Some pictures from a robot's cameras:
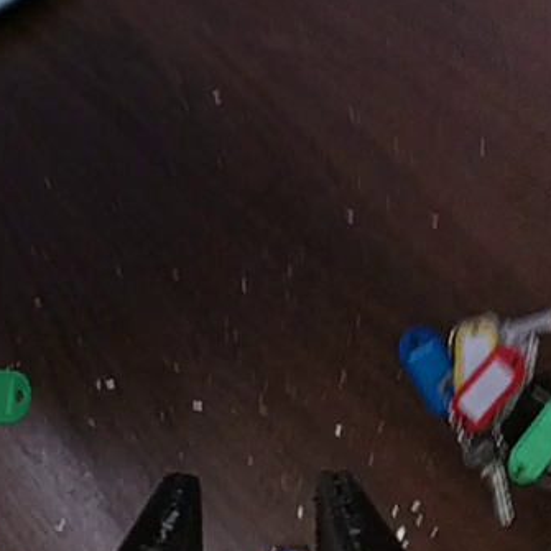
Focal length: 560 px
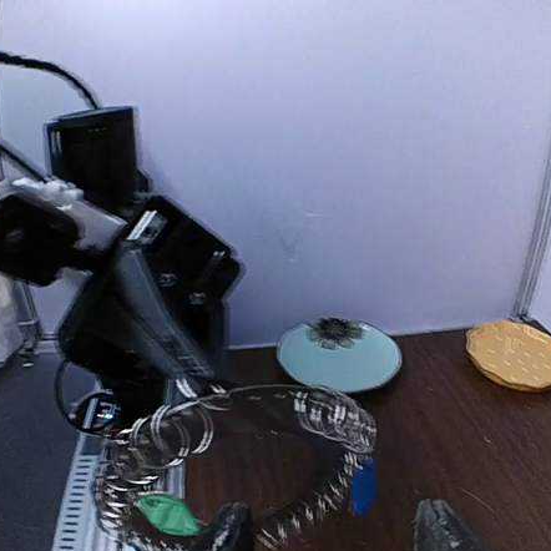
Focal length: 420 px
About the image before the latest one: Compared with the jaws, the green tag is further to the right in the image.
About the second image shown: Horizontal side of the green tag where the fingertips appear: right
